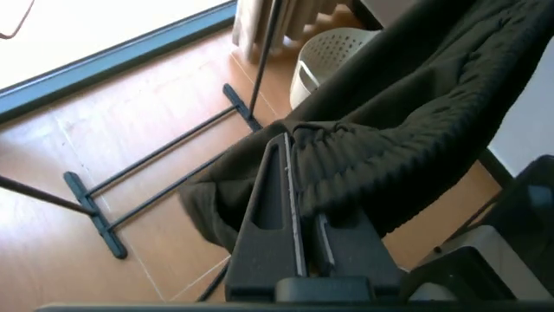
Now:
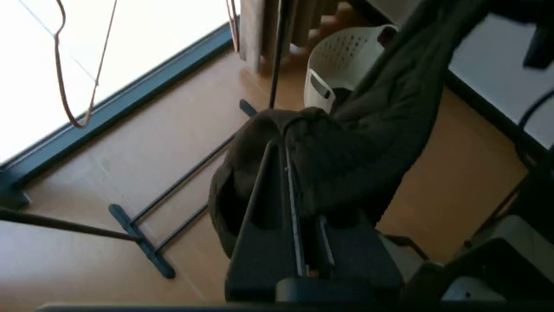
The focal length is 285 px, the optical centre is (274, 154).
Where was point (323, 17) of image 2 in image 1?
[319, 15]
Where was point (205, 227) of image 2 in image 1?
[169, 209]
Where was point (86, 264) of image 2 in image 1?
[27, 233]
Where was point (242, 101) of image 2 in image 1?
[226, 86]
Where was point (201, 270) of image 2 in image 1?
[156, 254]
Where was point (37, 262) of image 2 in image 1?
out of view
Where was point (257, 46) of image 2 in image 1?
[252, 33]
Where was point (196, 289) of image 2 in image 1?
[147, 273]
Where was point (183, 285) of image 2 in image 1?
[135, 267]
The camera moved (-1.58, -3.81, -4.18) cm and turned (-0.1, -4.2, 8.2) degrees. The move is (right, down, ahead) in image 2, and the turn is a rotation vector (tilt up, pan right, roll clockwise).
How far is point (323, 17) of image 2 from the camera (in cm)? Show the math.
Same point in image 1: (319, 15)
Lens distortion: small
Corrected for the turn = (319, 15) rotated by (0.1, 4.2, -8.2) degrees = (320, 6)
Shift in y = 6 - 17 = -11 px
Pixels from centre = 6 - 154 = -148 px
Depth = (focal length * move down - pixels from centre * move ahead) / shift = (285 * (-3.81) - (-148) * (-4.18)) / (-11) = (-1085.85 - 618.64) / (-11) = -1704.49 / (-11) = 155.0 cm
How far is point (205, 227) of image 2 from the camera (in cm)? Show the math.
Same point in image 1: (169, 209)
Lens distortion: small
Corrected for the turn = (169, 209) rotated by (0.1, 4.2, -8.2) degrees = (201, 220)
Shift in y = 220 - 227 = -7 px, too small to triangulate
Depth ≈ 122.0 cm
